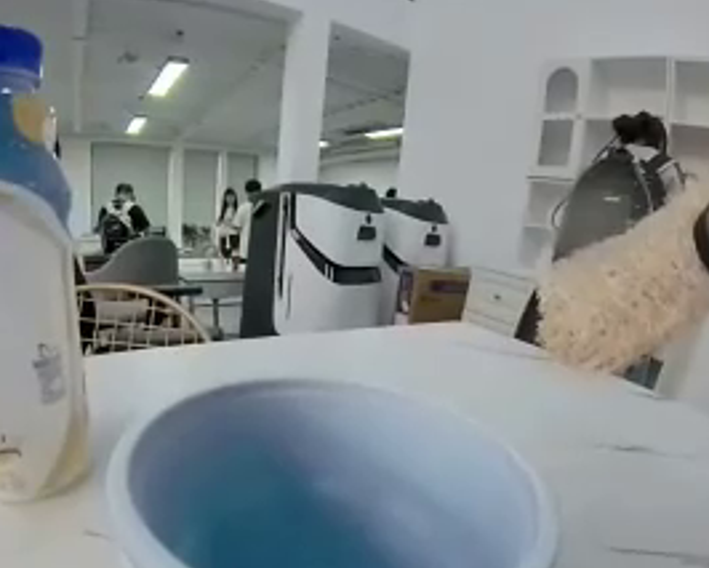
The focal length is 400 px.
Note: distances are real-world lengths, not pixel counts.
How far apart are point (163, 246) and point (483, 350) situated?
5.137 ft

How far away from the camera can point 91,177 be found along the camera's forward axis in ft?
16.427

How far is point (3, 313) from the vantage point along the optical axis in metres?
0.117

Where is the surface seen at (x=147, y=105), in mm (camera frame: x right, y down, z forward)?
(-2684, -2544, 5043)

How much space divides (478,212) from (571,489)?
2.575 meters

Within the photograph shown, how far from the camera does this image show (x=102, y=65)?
370.6 centimetres

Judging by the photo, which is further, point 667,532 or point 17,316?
point 667,532

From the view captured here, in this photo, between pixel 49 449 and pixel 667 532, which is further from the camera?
pixel 667 532

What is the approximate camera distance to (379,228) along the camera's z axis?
230.3 cm

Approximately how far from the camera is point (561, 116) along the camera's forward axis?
6.715 ft

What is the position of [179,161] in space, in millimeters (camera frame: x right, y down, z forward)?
(-2341, -1776, 5322)

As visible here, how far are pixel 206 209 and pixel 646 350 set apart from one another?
5954 mm

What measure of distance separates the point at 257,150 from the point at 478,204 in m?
4.144

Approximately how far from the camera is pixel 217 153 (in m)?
5.505

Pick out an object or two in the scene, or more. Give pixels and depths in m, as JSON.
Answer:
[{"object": "brush", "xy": [633, 281], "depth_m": 0.117}]

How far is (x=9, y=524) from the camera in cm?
10.9

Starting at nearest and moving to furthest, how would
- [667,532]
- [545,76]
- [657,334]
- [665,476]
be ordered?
[657,334] → [667,532] → [665,476] → [545,76]

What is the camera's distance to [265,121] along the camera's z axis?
550.5 centimetres
